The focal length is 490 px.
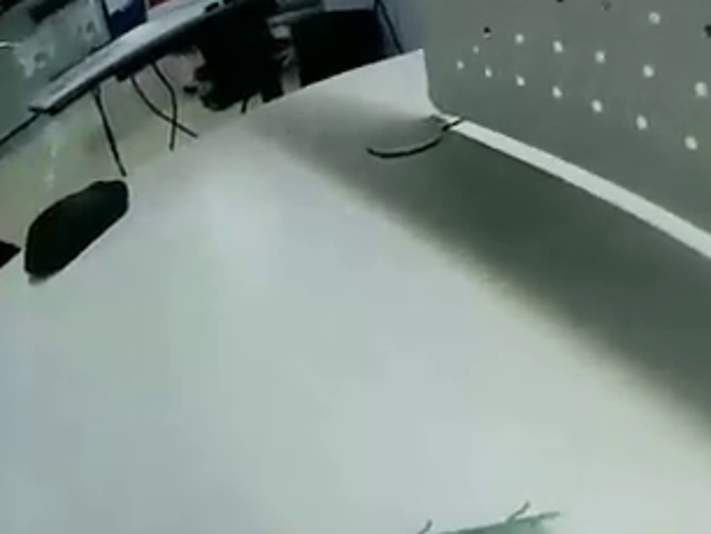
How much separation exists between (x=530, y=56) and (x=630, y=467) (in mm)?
203

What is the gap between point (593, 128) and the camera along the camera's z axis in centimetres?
21.4

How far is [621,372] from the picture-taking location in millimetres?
146

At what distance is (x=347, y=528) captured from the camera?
0.13 meters

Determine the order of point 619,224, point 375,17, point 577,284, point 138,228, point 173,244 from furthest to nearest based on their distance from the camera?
point 375,17, point 138,228, point 173,244, point 619,224, point 577,284

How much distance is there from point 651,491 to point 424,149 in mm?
243

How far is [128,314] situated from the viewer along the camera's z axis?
0.811 feet

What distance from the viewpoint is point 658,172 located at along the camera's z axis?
0.621 feet

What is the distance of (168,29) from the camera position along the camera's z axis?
1.512 ft

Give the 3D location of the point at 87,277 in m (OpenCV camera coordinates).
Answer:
(-0.183, -0.002, 0.297)

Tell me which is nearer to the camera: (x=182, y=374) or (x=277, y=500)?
(x=277, y=500)

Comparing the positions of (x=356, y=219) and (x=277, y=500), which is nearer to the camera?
(x=277, y=500)

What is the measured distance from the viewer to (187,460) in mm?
164

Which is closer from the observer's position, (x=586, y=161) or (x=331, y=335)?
(x=331, y=335)

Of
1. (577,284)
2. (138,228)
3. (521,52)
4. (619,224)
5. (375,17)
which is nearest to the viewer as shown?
(577,284)

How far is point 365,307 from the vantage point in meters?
0.20

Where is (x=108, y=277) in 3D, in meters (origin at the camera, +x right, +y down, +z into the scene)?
(-0.159, -0.001, 0.286)

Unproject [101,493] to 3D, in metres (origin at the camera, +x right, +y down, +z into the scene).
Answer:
(-0.107, 0.080, 0.163)

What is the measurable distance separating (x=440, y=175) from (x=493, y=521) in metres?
0.20

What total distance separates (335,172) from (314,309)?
12.4 centimetres

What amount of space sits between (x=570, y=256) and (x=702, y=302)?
0.06 m

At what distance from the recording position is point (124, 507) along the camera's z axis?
15.5cm

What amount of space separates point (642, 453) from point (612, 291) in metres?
0.07
